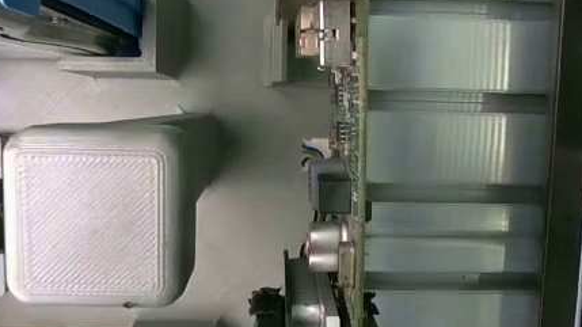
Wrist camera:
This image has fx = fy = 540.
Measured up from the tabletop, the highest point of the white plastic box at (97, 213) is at 6 inches.
